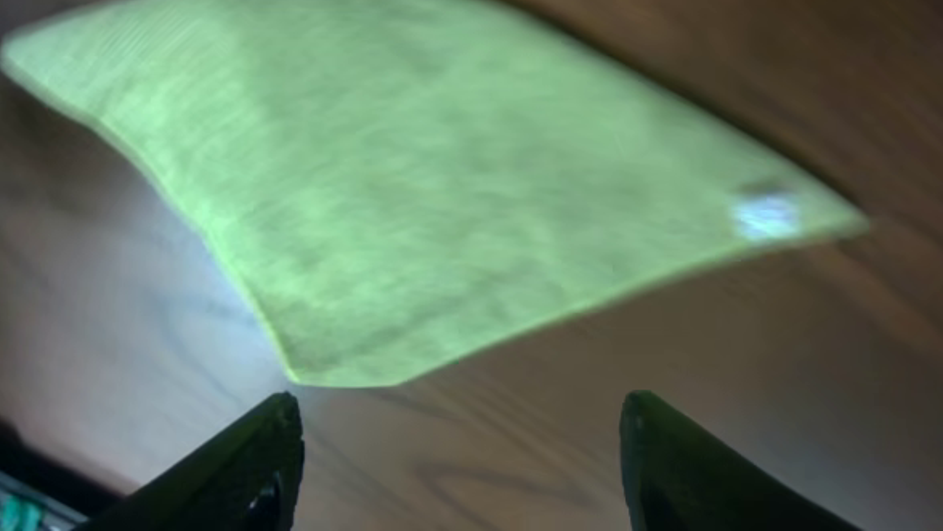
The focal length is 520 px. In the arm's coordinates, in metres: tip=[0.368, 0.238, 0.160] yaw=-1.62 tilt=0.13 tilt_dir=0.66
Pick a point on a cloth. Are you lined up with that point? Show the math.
Cloth: pixel (435, 177)
Going straight down, the gripper lands at: (485, 197)
Gap right in the picture ≈ -0.024 m
Gap up in the picture ≈ 0.009 m
Picture right, in the arm's axes = (cos(yaw), sin(yaw)) = (cos(-1.62), sin(-1.62)) = (-0.049, -0.999)
Picture up, in the arm's axes = (-sin(yaw), cos(yaw)) = (0.999, -0.049)
Move = gap right × picture right + gap up × picture up = -0.024 × (-0.049, -0.999) + 0.009 × (0.999, -0.049) = (0.010, 0.024) m
Target = tip + move = (0.368, 0.238) + (0.010, 0.024) = (0.378, 0.262) m
Distance to move = √(0.010² + 0.024²) = 0.026 m
Lined up (within 0.02 m)? 0.026 ≥ 0.02, so no
